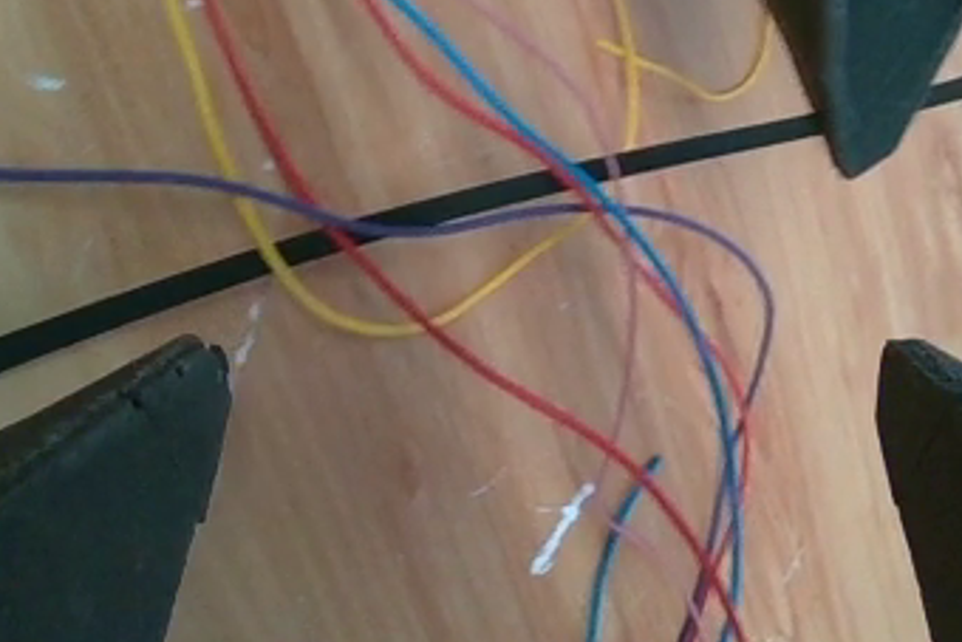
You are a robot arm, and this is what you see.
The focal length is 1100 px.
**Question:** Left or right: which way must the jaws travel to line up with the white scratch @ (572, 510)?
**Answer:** right

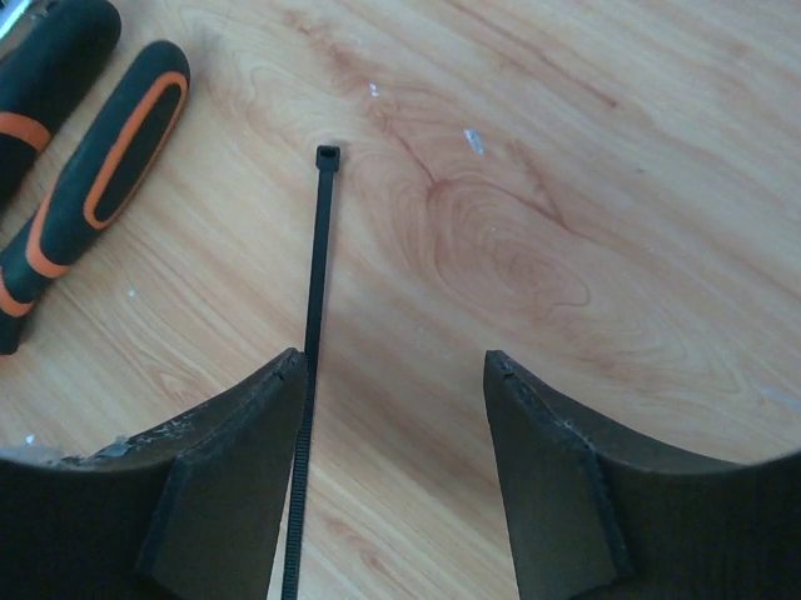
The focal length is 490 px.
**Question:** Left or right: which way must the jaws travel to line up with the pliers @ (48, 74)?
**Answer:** left

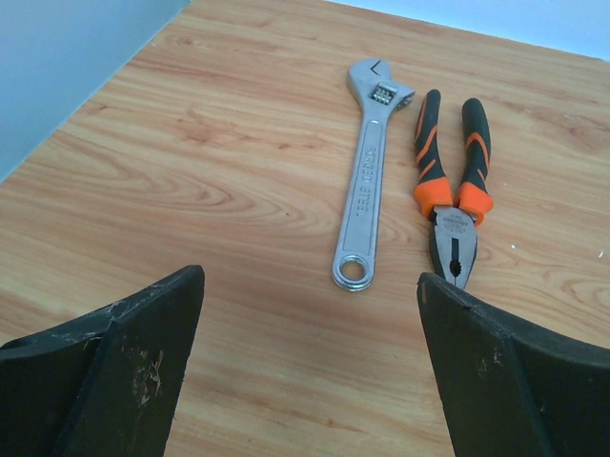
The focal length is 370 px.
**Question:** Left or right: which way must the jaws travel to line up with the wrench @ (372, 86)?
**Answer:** right

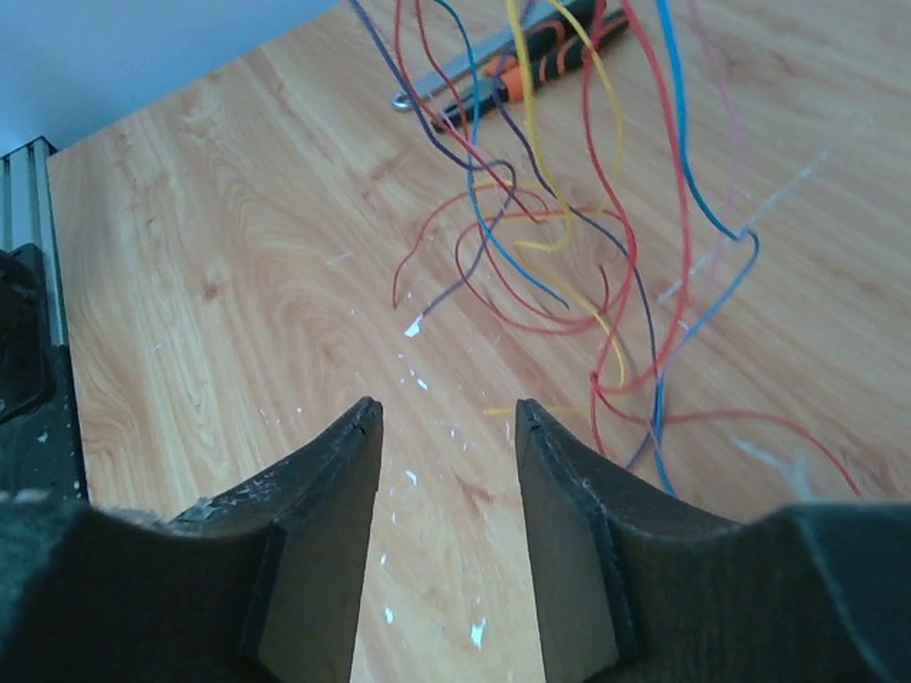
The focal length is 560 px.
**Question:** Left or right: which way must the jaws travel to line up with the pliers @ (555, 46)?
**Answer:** right

